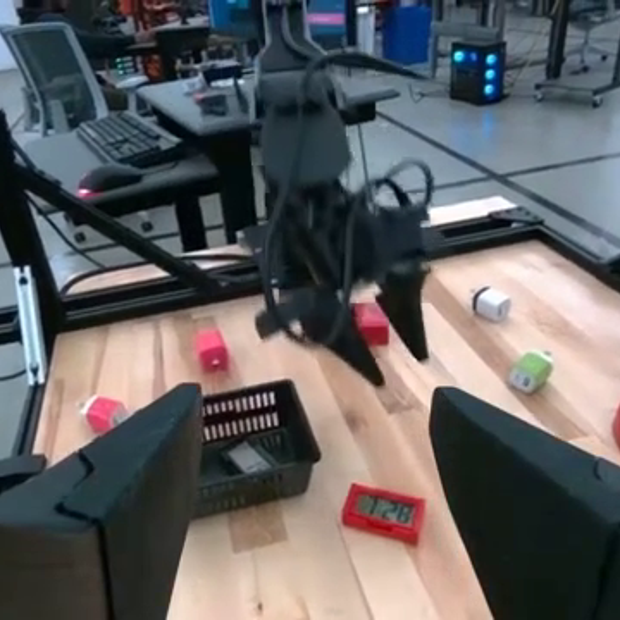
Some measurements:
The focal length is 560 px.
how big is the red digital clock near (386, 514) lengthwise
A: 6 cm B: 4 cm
A

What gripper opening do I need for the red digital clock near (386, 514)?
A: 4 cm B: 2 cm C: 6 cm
A

